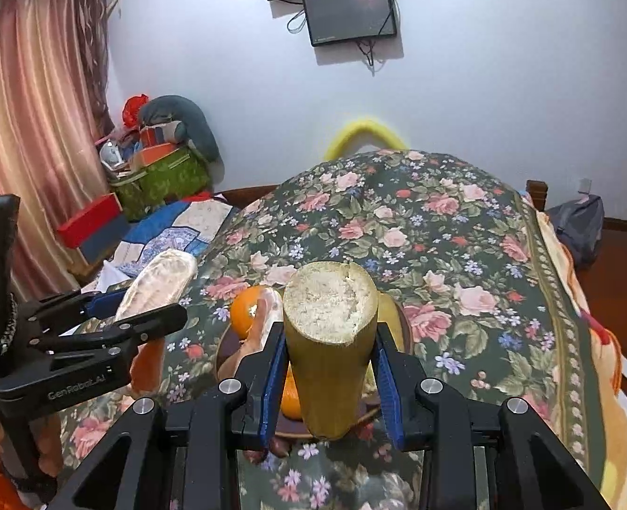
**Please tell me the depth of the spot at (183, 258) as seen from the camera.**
About 7.8 in from the camera.

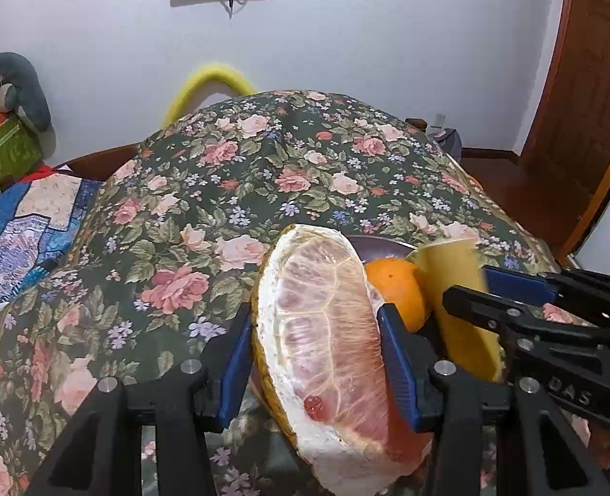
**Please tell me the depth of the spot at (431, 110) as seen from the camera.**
About 58.3 in from the camera.

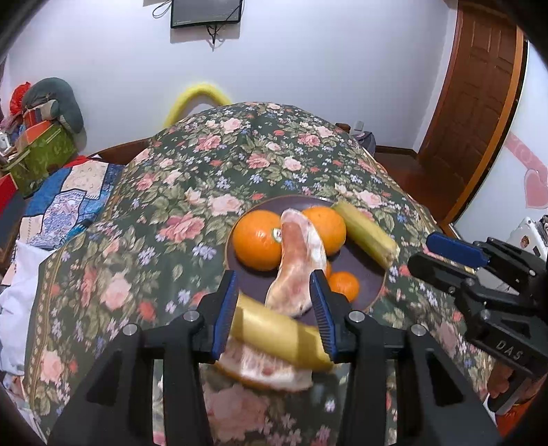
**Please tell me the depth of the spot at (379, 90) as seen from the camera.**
About 52.9 in from the camera.

